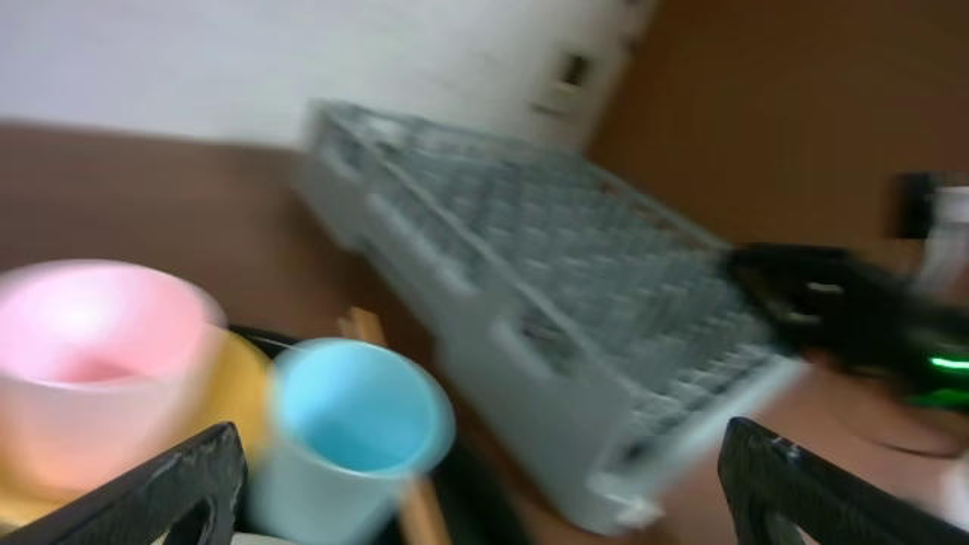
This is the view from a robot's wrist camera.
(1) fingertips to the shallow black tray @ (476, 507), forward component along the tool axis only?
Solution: approx. 13.0 cm
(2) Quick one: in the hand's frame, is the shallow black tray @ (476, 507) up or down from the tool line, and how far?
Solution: down 18.1 cm
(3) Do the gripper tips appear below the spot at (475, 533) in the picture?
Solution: no
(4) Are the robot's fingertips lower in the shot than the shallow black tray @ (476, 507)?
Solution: no
